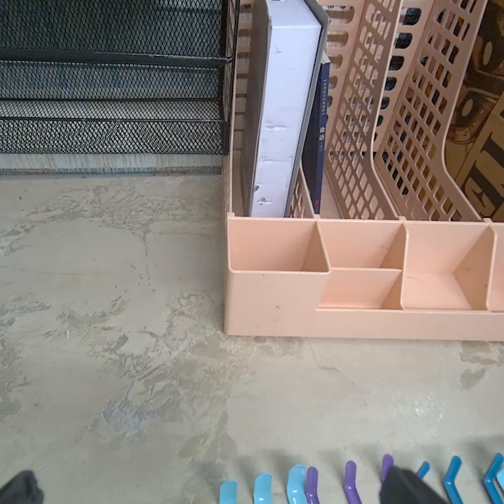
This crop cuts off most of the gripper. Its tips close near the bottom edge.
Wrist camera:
The approach-axis offset between the TCP and the peach file organizer at pixel (x=464, y=272) is 25.6 cm.
The side-to-side move that centers the gripper on the peach file organizer at pixel (x=464, y=272) is 24.6 cm right.
